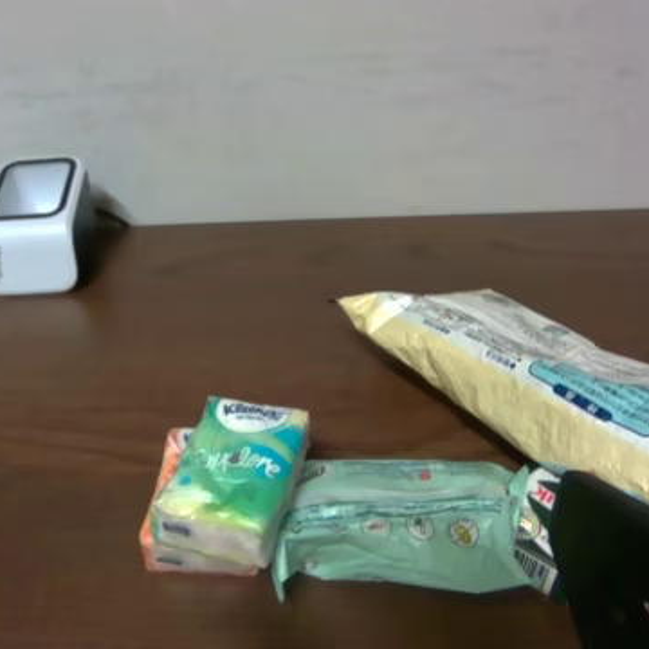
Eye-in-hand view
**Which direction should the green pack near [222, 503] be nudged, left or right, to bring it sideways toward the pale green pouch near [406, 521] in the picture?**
right

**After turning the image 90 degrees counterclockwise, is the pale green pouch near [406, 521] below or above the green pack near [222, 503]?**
above

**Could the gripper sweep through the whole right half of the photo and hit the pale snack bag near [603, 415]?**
yes

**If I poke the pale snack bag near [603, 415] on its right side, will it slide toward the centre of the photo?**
yes

